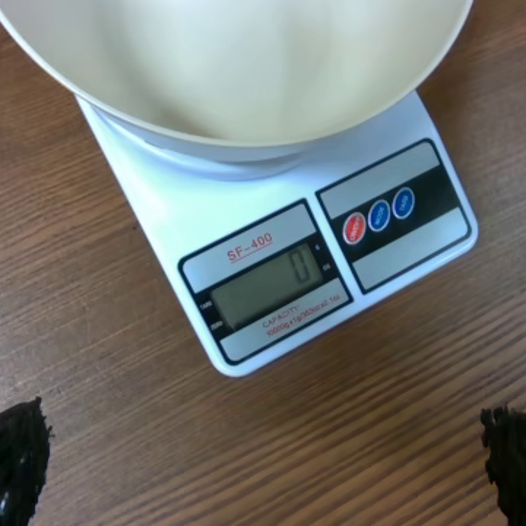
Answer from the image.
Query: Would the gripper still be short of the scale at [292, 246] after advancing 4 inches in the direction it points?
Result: Yes
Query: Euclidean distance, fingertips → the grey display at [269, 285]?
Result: About 12.9 centimeters
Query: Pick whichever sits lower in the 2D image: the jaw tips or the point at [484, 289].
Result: The jaw tips
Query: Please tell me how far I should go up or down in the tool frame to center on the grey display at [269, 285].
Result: Down by 3.4 centimeters
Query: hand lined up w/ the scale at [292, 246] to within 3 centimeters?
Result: Yes
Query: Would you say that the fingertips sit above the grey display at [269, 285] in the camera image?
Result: No
